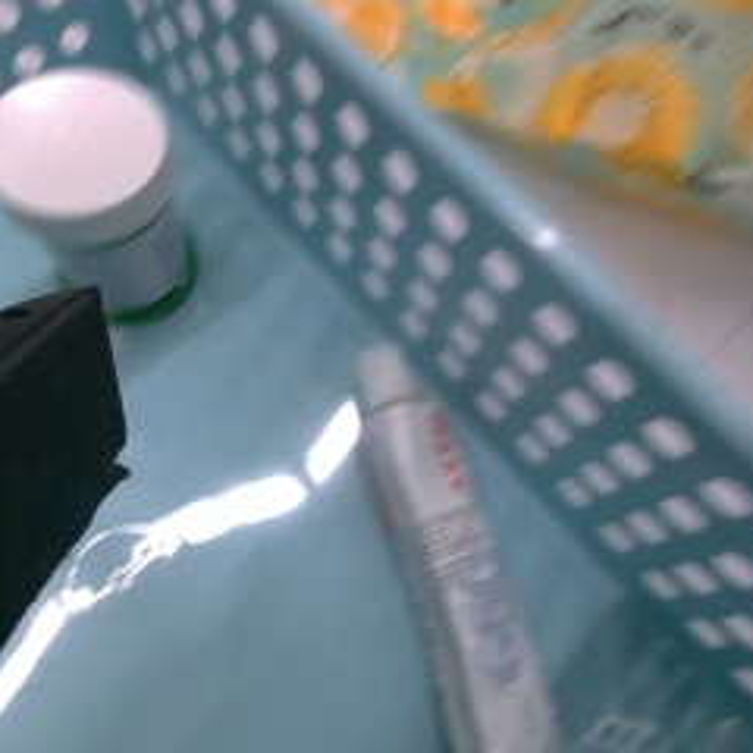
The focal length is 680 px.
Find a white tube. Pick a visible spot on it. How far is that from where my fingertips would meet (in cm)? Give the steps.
Where the fingertips would meet: at (440, 346), depth ≈ 10.8 cm
White tube: at (497, 701), depth ≈ 15.5 cm
Forward = object depth - fingertip depth = 15.5 - 10.8 = 4.7 cm
Right of the fingertips ≈ 1.5 cm
Down from the fingertips ≈ 7.9 cm
Distance = √(forward² + right² + down²) = √(4.7² + 1.5² + 7.9²) = 9.3 cm
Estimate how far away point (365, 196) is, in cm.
15.9
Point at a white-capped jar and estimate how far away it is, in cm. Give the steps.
Position in the image: (70, 149)
Edge pixels: (46, 241), (168, 128)
Span in pixels = √((168 - 46)² + (241 - 128)²) = 166 px
True span ≈ 3.7 cm
Distance from the camera = focal length × true span / span in pixels = 680 × 3.7 / 166 = 15.2 cm
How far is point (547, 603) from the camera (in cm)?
17.9
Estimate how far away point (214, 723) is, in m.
0.163
